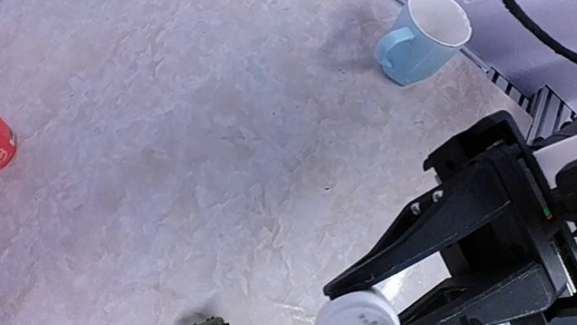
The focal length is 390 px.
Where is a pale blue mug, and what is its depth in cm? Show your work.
Pixel: (409, 49)
Opposite edges: (395, 21), (449, 58)
Apparent size = sqrt((449 - 395)**2 + (58 - 21)**2) = 65 px
Actual size ~ 7.4 cm
Depth = focal length * actual size / apparent size = 390 * 7.4 / 65 = 44.4 cm
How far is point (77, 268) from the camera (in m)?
0.309
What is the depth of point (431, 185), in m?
0.464
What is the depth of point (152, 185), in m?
0.364
